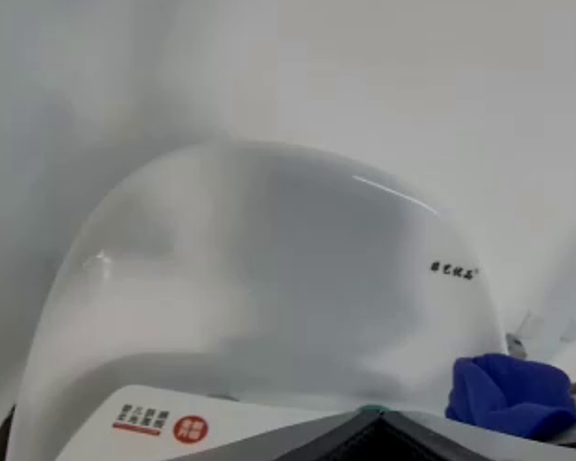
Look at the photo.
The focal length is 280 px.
The spot at pixel (156, 413) and the spot at pixel (186, 382) differ in depth, and the closer of them is the spot at pixel (156, 413).
The distance from the camera to the spot at pixel (480, 86) is 0.43 meters.
The camera is separated from the spot at pixel (476, 274) by 0.22 meters.
Measured point to point, the spot at pixel (156, 413) and the spot at pixel (447, 230) are 0.27 meters apart.
The depth at the spot at pixel (382, 143) is 0.48 meters.
The spot at pixel (447, 230) lies at roughly 0.23 meters from the camera.
The depth at the spot at pixel (373, 415) is 0.09 meters.
